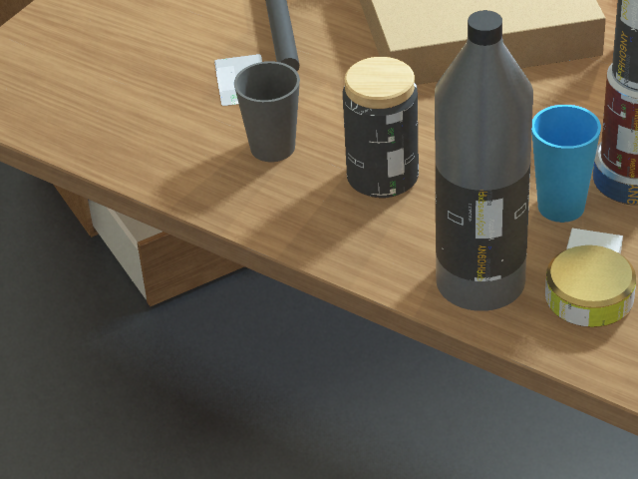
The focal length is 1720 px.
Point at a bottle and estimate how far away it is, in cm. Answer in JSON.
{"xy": [482, 171], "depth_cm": 153.8}
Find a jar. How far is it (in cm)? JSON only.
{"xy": [381, 127], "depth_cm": 171.4}
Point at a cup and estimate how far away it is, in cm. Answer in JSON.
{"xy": [564, 160], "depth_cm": 167.8}
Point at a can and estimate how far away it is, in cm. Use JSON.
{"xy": [590, 285], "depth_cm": 162.6}
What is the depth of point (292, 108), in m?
1.794
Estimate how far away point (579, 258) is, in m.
1.654
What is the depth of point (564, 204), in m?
1.724
